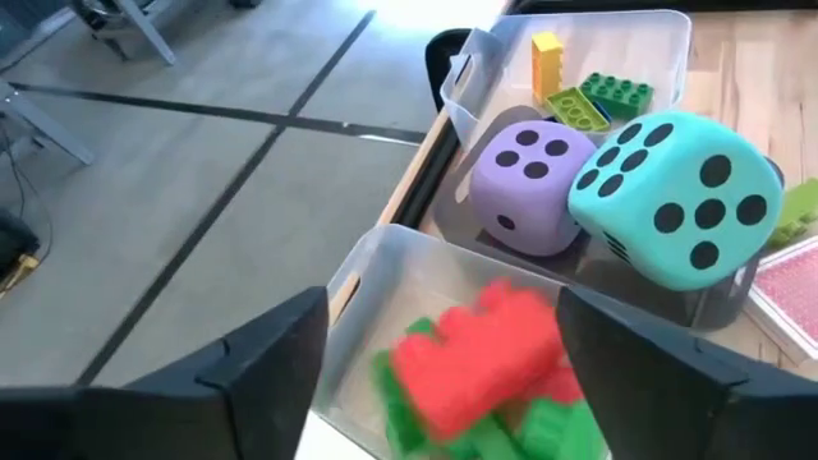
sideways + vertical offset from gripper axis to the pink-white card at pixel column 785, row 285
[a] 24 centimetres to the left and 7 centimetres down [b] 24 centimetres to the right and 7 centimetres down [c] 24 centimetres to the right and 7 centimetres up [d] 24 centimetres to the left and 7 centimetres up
b
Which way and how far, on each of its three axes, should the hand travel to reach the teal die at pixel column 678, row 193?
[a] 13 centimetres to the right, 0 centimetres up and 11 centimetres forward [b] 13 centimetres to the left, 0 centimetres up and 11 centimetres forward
a
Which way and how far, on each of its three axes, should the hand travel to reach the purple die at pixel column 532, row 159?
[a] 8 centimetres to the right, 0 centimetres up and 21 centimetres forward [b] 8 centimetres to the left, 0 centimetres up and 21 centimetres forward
a
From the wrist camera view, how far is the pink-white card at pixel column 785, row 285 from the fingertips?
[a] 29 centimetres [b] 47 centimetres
a
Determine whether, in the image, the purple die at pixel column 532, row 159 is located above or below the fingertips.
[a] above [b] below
a
